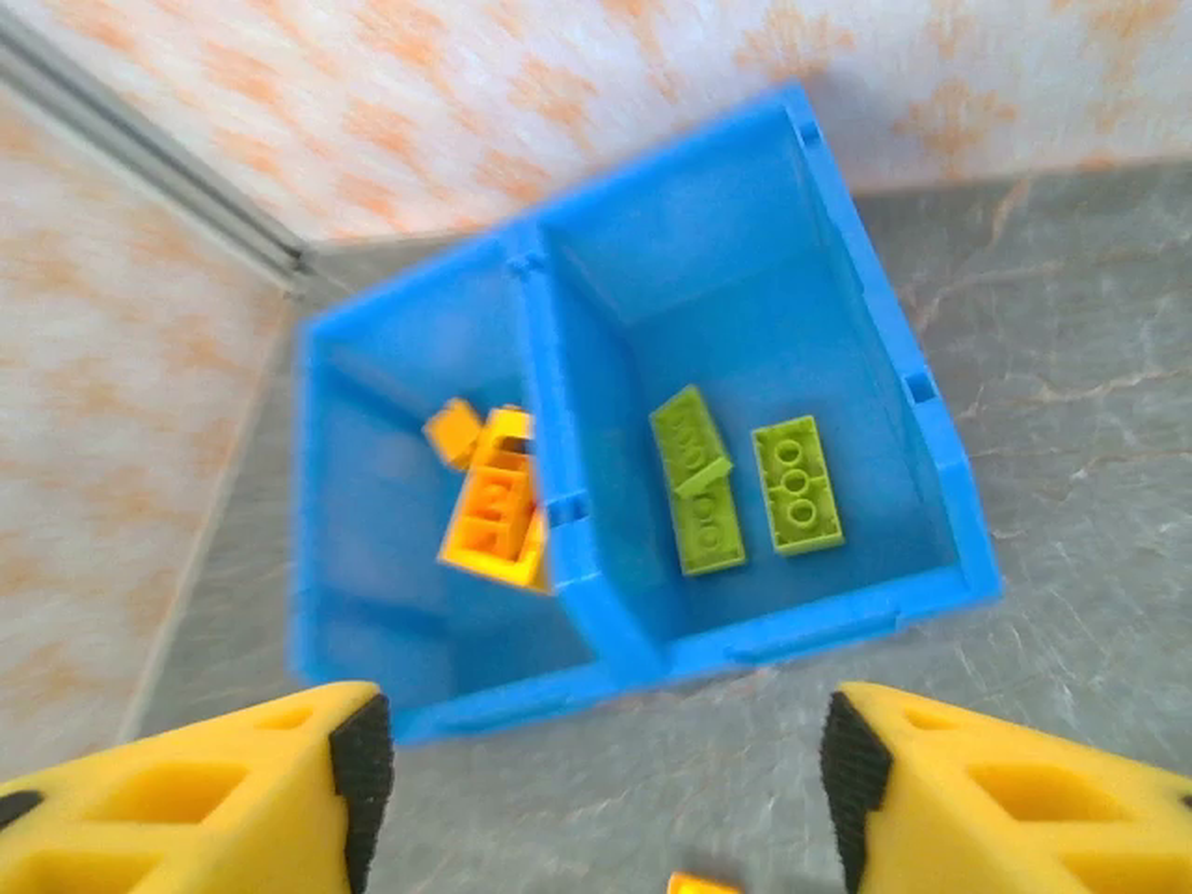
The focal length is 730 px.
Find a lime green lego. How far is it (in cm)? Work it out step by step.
Pixel: (801, 507)
Endpoints: (779, 423), (811, 549)
Apparent size = √((811 - 779)² + (549 - 423)²) = 130 px
Physical size ≈ 6.8 cm
Depth = focal length · physical size / apparent size = 730 · 6.8 / 130 = 38.2 cm
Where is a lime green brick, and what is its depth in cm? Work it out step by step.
Pixel: (704, 520)
Endpoints: (698, 494), (715, 569)
Apparent size = √((715 - 698)² + (569 - 494)²) = 77 px
Physical size ≈ 4.0 cm
Depth = focal length · physical size / apparent size = 730 · 4.0 / 77 = 37.9 cm
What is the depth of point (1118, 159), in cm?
37.5
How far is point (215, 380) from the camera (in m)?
0.656
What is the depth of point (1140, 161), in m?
0.371
